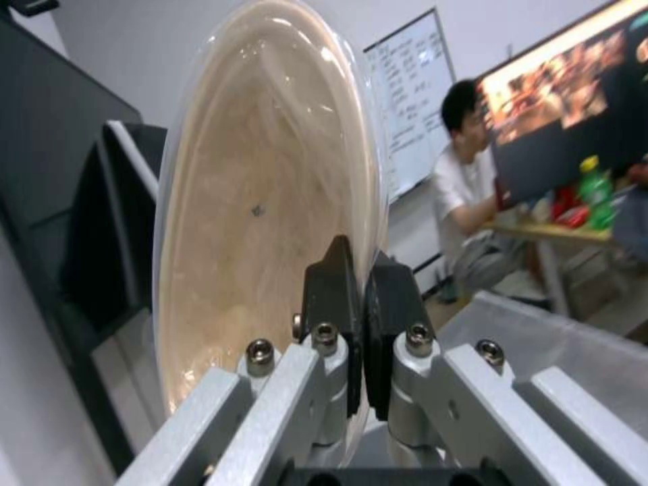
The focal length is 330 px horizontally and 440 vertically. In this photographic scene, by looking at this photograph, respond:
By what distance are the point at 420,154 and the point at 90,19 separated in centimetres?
251.9

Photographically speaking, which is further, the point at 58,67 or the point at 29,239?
the point at 58,67

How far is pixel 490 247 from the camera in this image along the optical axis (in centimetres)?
167.0

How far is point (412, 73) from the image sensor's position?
2431 millimetres

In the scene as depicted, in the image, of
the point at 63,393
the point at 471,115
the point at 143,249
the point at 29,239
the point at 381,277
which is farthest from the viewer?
the point at 471,115

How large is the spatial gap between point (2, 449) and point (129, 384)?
0.315 meters

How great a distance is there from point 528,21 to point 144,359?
121.97 inches

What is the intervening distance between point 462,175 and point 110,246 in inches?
57.55

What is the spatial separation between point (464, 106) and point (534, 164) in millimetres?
466

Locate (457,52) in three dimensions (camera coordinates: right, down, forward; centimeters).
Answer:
(101.6, -111.0, 251.1)

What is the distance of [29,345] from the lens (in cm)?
72.4

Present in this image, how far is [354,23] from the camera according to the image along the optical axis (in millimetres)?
2388

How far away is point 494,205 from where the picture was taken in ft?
4.472

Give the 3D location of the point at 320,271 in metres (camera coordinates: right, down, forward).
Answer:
(-0.002, 0.007, 0.117)

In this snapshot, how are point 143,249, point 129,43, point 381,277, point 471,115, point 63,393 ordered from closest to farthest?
point 381,277 → point 63,393 → point 143,249 → point 471,115 → point 129,43

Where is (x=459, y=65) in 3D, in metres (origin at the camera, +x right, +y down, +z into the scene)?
(1.035, -1.036, 2.522)

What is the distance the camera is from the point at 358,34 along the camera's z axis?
2.407 metres

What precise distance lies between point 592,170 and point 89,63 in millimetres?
2981

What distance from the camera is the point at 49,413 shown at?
0.719 metres

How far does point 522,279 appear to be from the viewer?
1.450m

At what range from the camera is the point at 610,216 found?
0.957 m

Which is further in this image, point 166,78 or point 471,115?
point 166,78

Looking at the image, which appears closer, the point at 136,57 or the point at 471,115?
the point at 471,115
